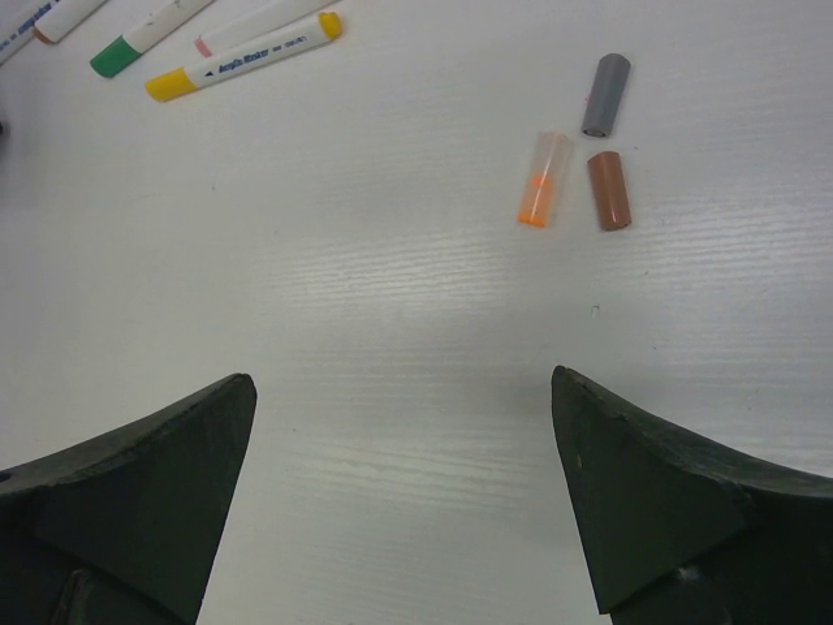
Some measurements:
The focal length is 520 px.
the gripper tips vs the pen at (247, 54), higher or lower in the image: Lower
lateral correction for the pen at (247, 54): Left
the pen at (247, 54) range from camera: 26.5 cm
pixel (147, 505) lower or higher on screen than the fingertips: Lower
